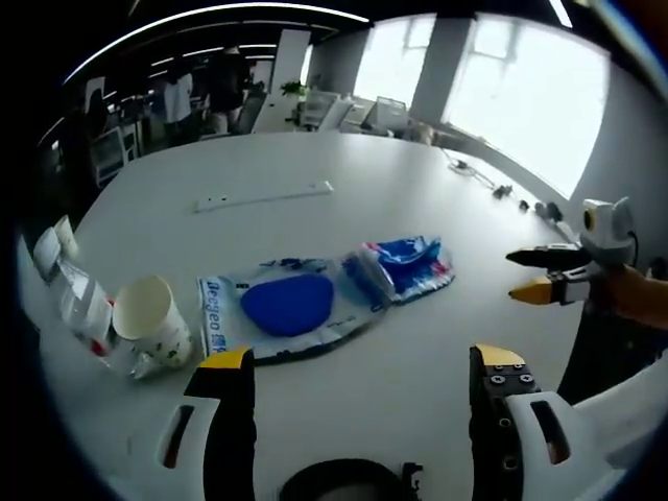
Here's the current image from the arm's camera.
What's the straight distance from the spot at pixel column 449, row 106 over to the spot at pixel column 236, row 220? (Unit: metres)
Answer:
Around 2.745 m.
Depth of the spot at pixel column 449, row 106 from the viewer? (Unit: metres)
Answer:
Around 2.014 m.
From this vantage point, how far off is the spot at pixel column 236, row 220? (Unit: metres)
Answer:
Around 0.339 m.
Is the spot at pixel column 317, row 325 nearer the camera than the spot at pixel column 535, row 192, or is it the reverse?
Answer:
The spot at pixel column 317, row 325.
